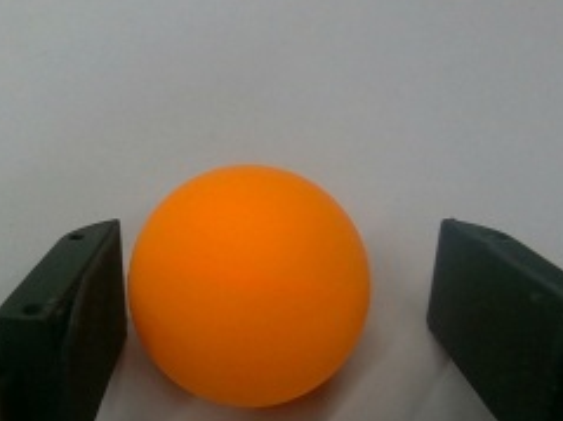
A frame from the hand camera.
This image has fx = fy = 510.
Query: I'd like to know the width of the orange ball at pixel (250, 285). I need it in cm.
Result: 4
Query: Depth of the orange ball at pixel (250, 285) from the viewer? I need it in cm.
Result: 7
